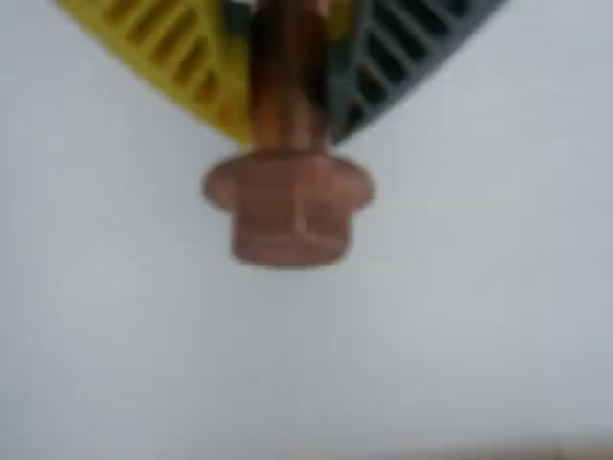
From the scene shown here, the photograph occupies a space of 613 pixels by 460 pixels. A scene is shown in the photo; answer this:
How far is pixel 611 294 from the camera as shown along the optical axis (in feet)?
0.953

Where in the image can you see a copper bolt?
(287, 206)

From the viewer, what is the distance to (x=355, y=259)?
0.346 meters

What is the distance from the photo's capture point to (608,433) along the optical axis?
9.66 inches
